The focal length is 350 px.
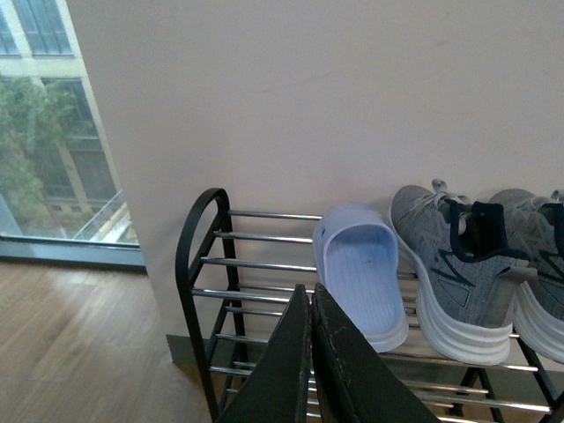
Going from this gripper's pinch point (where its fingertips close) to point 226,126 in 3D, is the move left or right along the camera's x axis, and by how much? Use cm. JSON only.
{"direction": "left", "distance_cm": 9.1}

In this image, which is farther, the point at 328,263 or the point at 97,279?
the point at 97,279

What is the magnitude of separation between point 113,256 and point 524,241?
4.523 feet

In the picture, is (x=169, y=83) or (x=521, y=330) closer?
(x=521, y=330)

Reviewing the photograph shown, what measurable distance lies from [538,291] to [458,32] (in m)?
0.310

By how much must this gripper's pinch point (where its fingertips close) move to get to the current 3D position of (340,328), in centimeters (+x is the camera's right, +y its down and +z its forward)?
(0.5, 0.3, -2.2)

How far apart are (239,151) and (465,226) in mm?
334

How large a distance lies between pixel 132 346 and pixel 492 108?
1.056 metres

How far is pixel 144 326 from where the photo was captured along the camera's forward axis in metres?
1.093

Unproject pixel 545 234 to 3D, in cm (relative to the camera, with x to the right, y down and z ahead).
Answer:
(26.9, 2.0, 35.4)

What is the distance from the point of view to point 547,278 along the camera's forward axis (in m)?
0.333

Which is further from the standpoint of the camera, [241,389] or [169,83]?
[169,83]

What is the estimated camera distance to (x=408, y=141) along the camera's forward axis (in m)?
0.501

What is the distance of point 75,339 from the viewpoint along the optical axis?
1053mm

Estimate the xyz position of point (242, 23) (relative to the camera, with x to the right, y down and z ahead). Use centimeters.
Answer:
(-5.1, -24.7, 44.8)

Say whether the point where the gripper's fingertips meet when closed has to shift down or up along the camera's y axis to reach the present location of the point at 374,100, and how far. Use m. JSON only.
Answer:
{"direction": "up", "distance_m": 0.180}

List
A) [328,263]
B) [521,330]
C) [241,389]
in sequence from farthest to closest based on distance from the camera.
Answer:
1. [328,263]
2. [521,330]
3. [241,389]

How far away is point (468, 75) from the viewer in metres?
0.446

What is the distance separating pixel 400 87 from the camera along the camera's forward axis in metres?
0.465

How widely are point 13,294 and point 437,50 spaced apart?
147.6cm

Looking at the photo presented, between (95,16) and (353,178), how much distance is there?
423mm

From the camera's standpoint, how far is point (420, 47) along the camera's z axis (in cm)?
43.6

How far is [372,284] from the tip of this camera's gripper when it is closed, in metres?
0.319

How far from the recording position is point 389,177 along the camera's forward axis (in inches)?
21.04

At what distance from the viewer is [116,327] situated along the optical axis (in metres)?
1.093

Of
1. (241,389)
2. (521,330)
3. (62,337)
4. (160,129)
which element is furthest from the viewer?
(62,337)

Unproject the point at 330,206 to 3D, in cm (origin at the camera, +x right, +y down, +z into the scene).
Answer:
(7.8, -1.5, 57.6)
